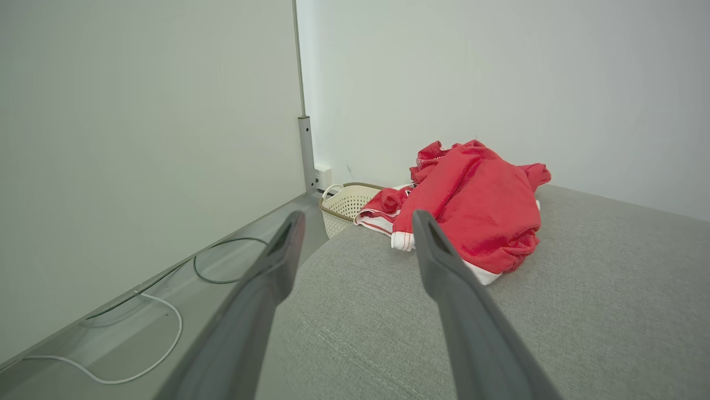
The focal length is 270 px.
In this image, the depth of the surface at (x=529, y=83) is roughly 57.2 centimetres.
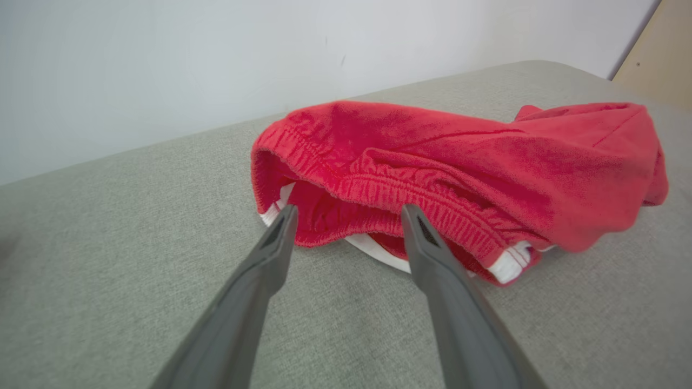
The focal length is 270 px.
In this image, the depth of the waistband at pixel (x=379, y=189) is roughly 12.7 centimetres.
